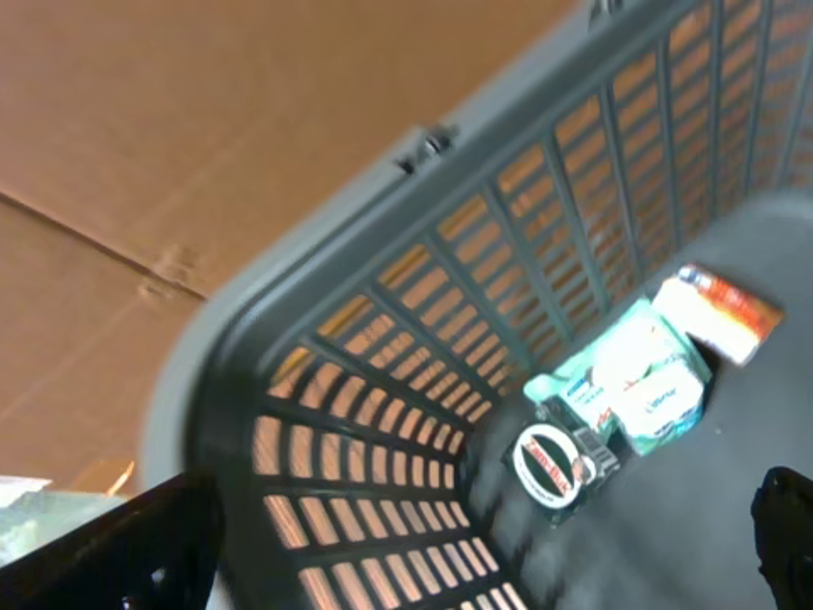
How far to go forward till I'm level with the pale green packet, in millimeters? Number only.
245

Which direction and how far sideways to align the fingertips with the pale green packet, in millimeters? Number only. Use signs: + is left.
-99

